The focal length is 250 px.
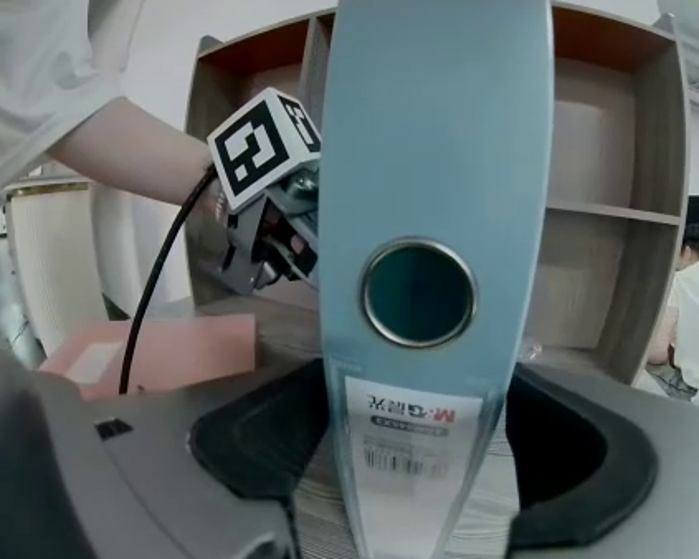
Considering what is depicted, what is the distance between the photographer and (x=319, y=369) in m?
0.092

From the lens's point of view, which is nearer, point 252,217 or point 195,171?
point 252,217

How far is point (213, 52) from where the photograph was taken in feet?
1.269

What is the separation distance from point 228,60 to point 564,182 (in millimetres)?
729

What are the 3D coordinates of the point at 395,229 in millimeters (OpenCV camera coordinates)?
(12, -13, 63)

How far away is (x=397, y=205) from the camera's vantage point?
0.061 meters

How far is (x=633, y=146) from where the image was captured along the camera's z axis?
0.208 m

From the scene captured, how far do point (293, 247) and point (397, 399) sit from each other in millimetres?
137

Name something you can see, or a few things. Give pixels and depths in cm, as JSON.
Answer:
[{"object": "pink folder", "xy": [194, 349], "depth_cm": 35.3}, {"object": "blue binder", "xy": [433, 151], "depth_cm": 5.5}]

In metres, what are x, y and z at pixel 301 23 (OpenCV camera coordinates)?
(-0.109, -0.412, 0.296)

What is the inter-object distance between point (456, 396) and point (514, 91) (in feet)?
0.287

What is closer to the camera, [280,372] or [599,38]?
[280,372]

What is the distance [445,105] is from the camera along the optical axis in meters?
0.050

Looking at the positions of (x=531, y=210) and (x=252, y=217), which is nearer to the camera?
(x=531, y=210)

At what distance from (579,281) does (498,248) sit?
455mm

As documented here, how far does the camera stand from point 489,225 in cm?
5.4

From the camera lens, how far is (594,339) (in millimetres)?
338

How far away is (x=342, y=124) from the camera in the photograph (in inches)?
2.39
